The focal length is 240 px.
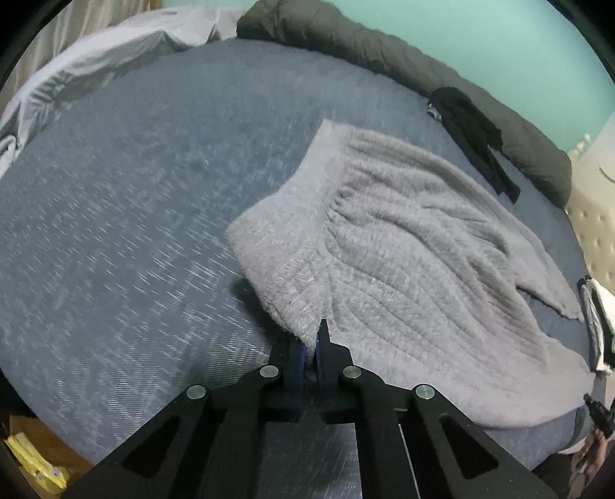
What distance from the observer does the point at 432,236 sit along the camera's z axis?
0.706 ft

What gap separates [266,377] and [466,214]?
0.34m

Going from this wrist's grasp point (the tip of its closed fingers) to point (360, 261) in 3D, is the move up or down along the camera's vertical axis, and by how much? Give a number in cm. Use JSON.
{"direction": "up", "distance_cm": 3.5}

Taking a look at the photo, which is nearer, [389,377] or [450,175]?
[389,377]

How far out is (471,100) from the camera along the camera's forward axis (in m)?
0.62

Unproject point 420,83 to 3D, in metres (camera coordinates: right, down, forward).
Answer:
(0.424, -0.671, 0.626)

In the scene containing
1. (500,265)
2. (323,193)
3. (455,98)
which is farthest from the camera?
(455,98)

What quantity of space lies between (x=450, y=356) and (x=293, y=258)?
16.4cm

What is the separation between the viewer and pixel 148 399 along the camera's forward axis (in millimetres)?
108

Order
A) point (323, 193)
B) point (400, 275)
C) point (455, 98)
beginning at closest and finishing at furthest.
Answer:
point (400, 275), point (323, 193), point (455, 98)

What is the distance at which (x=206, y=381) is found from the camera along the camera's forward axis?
0.13 m

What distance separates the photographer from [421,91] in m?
0.65

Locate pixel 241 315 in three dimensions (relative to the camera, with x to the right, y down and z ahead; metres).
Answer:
(-0.047, 0.038, 0.159)

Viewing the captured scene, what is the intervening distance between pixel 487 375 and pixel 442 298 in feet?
0.36

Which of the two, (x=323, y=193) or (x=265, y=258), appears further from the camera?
(x=323, y=193)

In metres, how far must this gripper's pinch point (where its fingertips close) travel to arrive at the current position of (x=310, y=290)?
0.02

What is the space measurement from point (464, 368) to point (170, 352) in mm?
244

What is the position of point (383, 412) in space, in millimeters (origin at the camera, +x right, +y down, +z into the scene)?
(22, 44, 57)

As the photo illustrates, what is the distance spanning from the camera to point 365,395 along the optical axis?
2.56 inches

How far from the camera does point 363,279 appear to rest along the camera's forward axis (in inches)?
7.18

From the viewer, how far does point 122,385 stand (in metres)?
0.10

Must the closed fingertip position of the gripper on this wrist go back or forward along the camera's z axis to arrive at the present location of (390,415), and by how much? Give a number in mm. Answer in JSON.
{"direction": "back", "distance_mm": 76}

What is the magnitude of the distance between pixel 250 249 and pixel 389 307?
0.370ft

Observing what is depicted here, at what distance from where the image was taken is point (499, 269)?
0.24 metres

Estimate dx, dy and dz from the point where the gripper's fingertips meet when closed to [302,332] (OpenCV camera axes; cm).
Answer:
(-0.2, 0.0, -1.9)

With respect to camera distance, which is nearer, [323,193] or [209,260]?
[209,260]

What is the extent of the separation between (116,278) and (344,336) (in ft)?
0.58
